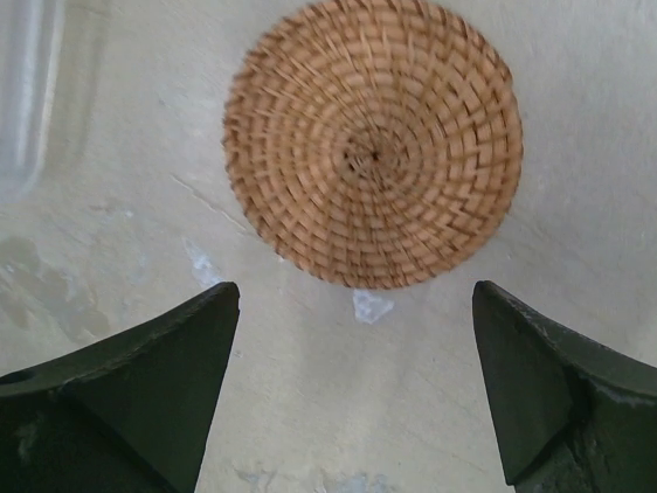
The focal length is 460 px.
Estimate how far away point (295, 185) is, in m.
0.173
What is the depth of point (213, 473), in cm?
23.5
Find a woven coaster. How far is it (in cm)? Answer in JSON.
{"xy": [372, 139], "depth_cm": 16.2}
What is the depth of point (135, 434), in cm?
8.4
